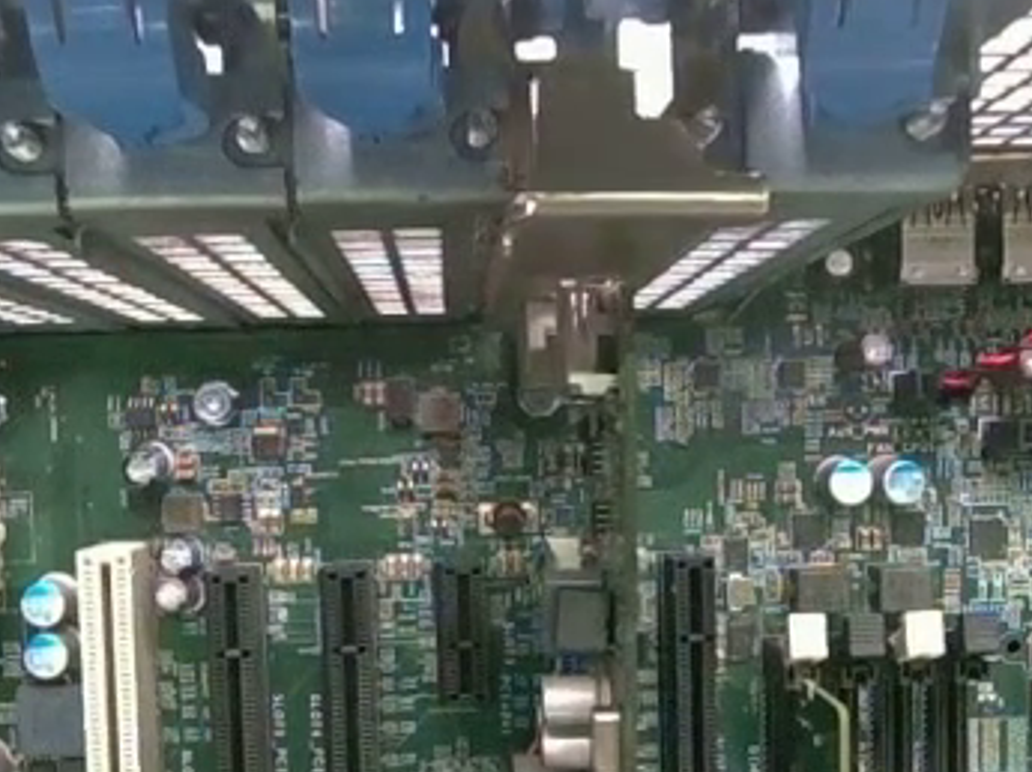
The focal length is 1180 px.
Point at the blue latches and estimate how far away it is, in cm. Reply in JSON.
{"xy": [118, 58], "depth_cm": 9.2}
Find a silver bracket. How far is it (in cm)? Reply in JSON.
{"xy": [578, 213], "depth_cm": 11.1}
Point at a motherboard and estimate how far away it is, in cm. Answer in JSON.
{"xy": [982, 510], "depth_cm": 21.9}
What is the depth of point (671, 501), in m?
0.22
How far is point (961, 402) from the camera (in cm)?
21.5
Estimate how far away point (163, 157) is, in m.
0.10
